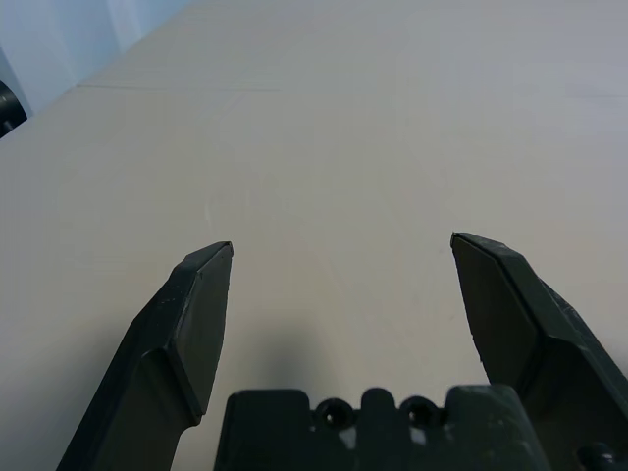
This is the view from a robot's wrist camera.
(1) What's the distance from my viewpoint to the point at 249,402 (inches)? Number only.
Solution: 2.5
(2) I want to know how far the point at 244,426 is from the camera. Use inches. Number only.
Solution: 2.4
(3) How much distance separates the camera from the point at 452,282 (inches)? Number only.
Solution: 8.2
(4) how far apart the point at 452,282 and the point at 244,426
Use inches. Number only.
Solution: 6.7
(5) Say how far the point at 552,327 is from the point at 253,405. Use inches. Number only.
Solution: 2.3
